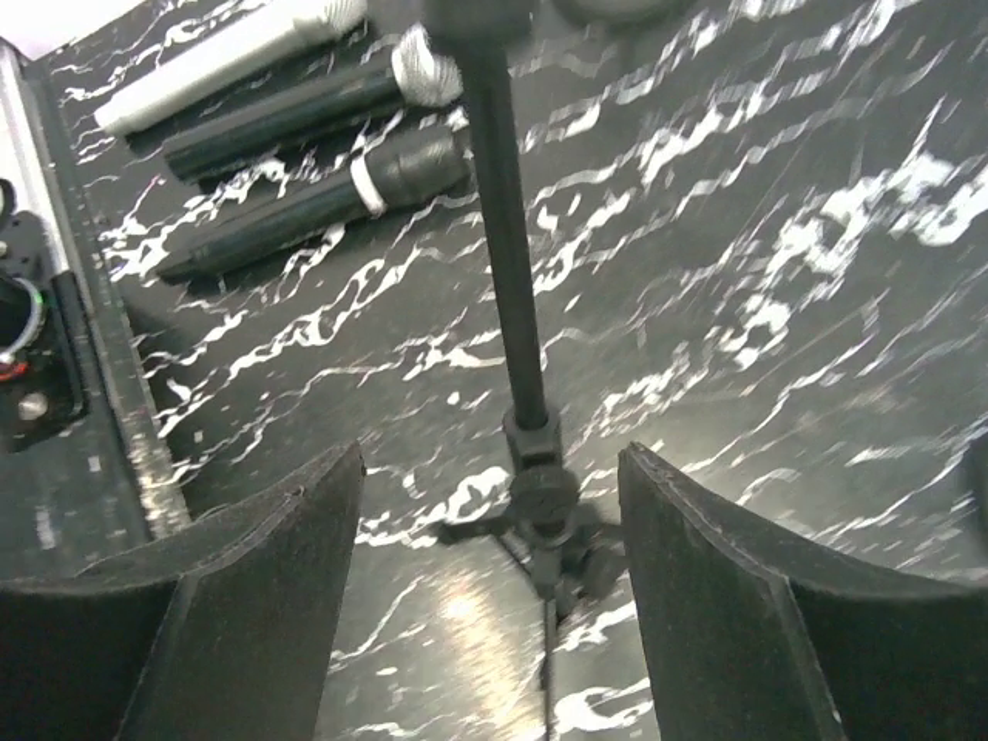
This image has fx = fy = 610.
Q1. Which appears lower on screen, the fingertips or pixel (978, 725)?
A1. Pixel (978, 725).

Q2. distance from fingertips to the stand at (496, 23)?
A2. 0.093 m.

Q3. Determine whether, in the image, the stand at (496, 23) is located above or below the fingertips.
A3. Above.

